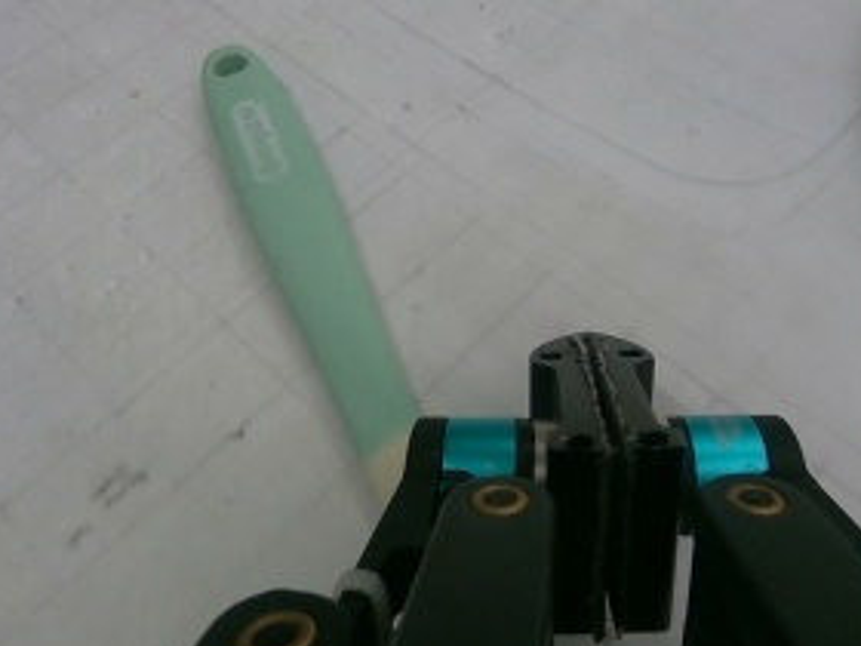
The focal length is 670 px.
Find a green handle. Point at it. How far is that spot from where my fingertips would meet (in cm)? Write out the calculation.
Where the fingertips would meet: at (570, 406), depth ~ 11.2 cm
Green handle: at (284, 183), depth ~ 13.4 cm
Ahead = object depth - fingertip depth = 13.4 - 11.2 = 2.2 cm
Right of the fingertips ~ -5.6 cm
Down from the fingertips ~ -4.4 cm
Distance = sqrt(ahead**2 + right**2 + down**2) = sqrt(2.2**2 + (-5.6)**2 + (-4.4)**2) = 7.5 cm
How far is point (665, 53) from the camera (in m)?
0.152
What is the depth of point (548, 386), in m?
0.090
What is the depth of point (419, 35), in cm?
15.8
